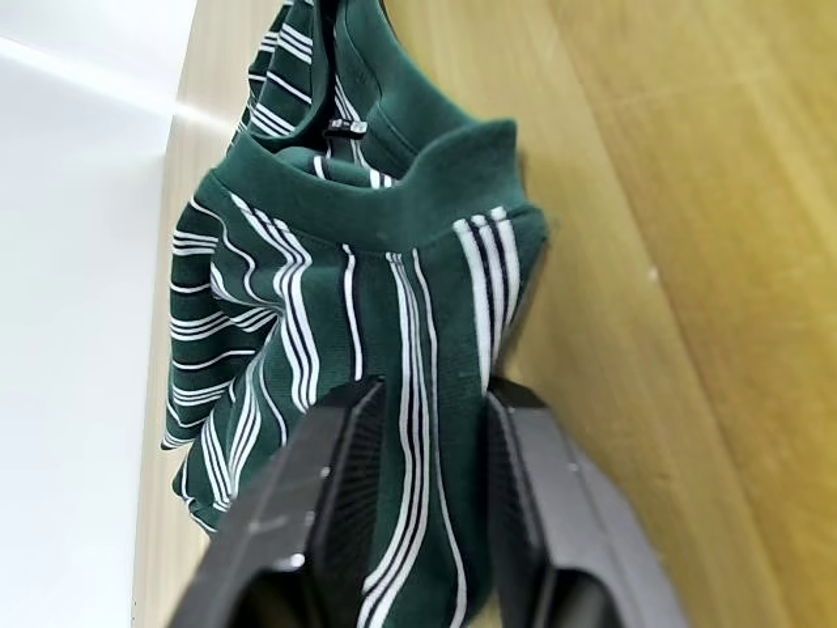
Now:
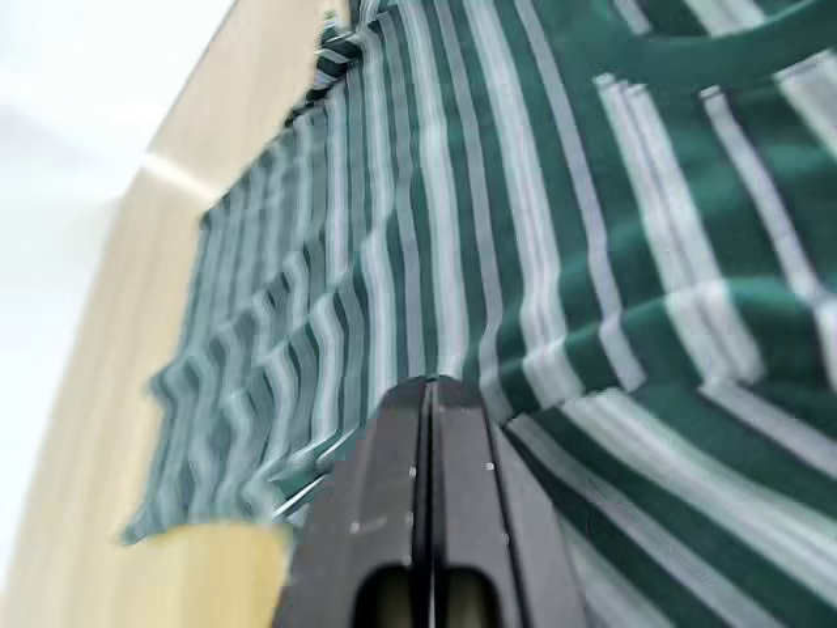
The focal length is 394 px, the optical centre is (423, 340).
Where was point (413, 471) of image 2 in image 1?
on the gripper
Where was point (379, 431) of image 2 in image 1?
on the gripper
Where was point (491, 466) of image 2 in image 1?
on the gripper
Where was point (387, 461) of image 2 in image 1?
on the gripper
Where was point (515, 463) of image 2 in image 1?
on the gripper
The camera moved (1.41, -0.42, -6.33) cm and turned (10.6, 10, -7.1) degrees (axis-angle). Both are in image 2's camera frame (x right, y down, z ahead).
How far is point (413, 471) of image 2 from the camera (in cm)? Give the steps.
Same point in image 1: it moves with the camera, so can't triangulate
Depth: about 6.4 cm
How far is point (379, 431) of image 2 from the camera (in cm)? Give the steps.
Same point in image 1: it moves with the camera, so can't triangulate
Depth: about 7.2 cm
